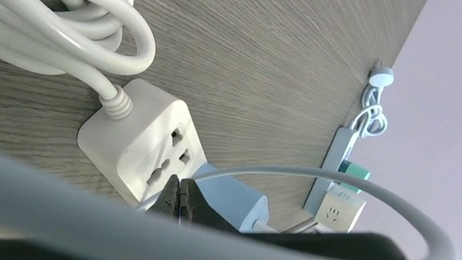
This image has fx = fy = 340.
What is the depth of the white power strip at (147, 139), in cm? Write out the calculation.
Real span: about 5.2 cm
Edge pixels: (105, 176), (186, 106)
Span in the image = sqrt((186 - 105)^2 + (176 - 106)^2) = 107 px
Depth = focal length * real span / span in the image = 340 * 5.2 / 107 = 16.5 cm
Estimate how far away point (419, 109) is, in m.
0.707
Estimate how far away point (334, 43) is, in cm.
37.7
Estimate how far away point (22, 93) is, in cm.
13.3
